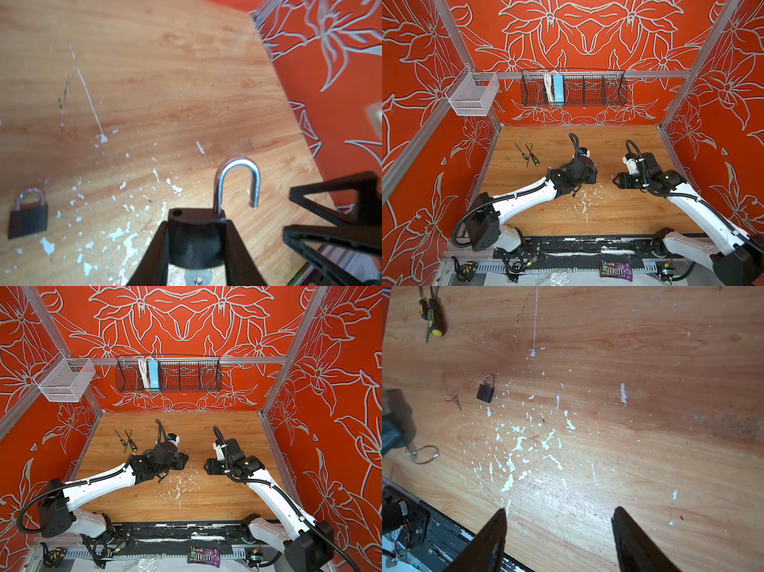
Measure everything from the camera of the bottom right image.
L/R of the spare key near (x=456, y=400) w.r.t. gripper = left
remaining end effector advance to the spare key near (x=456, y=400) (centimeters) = 29.0
